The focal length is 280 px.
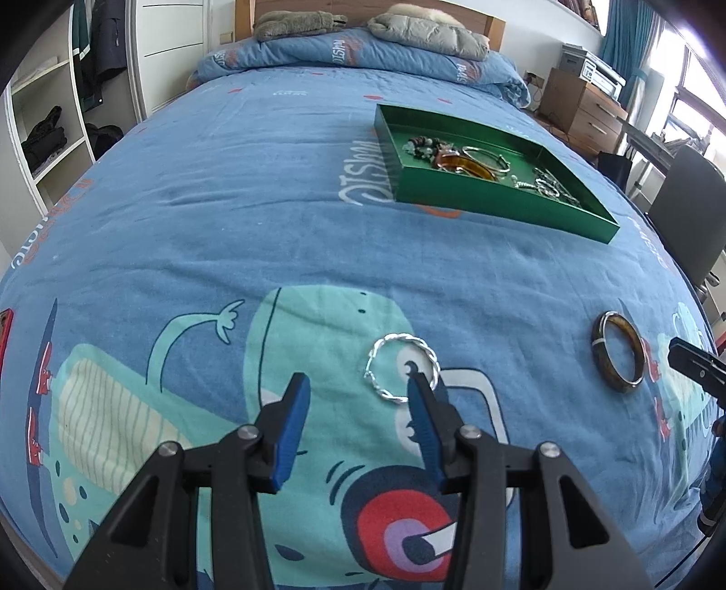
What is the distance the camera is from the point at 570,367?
152 mm

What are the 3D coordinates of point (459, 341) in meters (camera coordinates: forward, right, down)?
(0.159, 0.060, 0.021)

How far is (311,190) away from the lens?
0.731 feet

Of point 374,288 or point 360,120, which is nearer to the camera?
point 374,288

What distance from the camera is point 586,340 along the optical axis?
164 mm

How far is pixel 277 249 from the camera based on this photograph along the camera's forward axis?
184 mm

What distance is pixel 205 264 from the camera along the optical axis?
17.3cm

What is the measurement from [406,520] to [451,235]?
19.6 centimetres

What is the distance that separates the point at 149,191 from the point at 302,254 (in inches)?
8.85

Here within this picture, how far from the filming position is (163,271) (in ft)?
0.55

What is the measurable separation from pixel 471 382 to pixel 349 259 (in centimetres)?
10.9

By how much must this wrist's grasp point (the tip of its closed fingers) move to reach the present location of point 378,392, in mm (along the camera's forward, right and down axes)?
(8, 10, 10)

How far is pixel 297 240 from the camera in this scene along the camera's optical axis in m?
0.19

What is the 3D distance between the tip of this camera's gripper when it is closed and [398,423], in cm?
3.1

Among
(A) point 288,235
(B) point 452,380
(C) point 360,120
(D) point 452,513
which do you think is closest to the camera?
(D) point 452,513

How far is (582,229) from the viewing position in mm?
234

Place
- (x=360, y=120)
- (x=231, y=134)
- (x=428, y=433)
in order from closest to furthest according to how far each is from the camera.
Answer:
(x=428, y=433) → (x=231, y=134) → (x=360, y=120)

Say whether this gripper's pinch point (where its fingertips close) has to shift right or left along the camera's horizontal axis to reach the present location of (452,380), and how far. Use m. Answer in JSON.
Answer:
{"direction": "right", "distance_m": 0.052}

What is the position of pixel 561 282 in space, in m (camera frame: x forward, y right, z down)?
(0.194, 0.175, -0.020)

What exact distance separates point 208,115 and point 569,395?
0.66m

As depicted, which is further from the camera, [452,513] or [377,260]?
[377,260]

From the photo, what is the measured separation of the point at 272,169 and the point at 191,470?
0.26 m

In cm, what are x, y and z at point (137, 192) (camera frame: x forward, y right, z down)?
(23.0, -26.1, -13.4)

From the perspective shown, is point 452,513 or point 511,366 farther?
point 511,366

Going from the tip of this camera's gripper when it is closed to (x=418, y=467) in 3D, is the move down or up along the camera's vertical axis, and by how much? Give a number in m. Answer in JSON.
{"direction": "down", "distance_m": 0.046}

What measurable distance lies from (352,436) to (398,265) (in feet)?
0.37

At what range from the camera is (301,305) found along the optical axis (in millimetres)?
162
